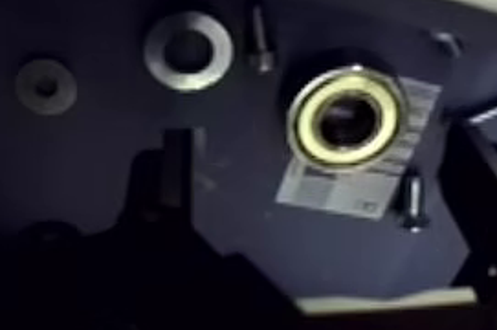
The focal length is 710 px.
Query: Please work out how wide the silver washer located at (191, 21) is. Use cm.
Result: 2.3
